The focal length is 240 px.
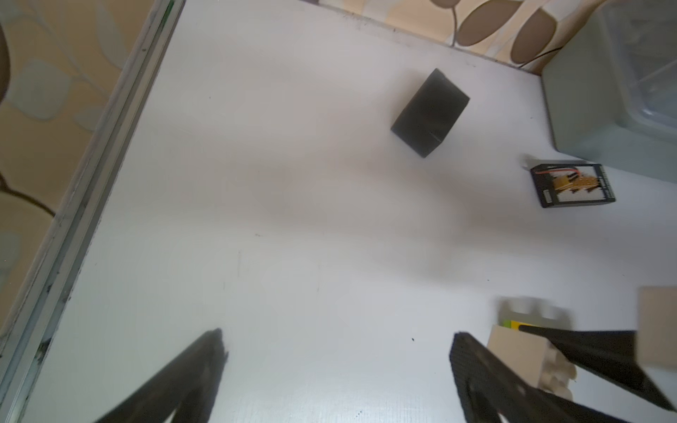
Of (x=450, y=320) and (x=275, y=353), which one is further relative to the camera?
(x=450, y=320)

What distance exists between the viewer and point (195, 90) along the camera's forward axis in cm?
31.3

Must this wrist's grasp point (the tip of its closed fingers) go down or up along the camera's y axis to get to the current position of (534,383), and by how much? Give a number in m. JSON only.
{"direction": "down", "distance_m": 0.052}

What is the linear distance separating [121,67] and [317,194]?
33.6 cm

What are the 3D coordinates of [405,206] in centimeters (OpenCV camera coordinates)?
(9.5, -0.4, 33.1)

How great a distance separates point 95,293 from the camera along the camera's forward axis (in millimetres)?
232

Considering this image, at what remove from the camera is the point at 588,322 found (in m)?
0.344

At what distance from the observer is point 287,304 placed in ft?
0.873

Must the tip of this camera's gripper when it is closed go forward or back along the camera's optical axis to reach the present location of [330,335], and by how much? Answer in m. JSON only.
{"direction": "forward", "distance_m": 0.172}

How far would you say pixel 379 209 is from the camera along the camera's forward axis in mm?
321

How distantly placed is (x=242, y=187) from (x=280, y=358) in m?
0.186

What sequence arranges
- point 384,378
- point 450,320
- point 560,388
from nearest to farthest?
point 560,388, point 384,378, point 450,320

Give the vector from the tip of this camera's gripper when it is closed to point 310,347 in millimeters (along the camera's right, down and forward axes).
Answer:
(-29, 91, 164)

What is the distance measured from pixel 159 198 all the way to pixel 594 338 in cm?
39.1

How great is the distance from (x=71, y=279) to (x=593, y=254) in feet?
2.294

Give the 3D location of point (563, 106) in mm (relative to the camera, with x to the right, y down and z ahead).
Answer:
(399, -170, 416)

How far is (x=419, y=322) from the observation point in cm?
29.2

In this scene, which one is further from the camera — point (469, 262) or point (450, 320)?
point (469, 262)

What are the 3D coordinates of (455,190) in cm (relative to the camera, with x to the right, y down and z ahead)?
(17.8, -2.7, 35.7)

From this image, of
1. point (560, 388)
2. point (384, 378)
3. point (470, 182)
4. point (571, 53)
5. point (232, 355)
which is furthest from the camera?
point (571, 53)

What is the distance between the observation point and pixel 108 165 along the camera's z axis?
0.931ft

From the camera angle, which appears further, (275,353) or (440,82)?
(440,82)

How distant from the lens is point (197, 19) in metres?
0.345

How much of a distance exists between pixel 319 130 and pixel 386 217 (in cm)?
14.8

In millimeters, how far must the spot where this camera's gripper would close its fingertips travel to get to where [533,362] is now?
146

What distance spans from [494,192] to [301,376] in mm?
365

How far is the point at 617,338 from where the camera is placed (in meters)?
0.140
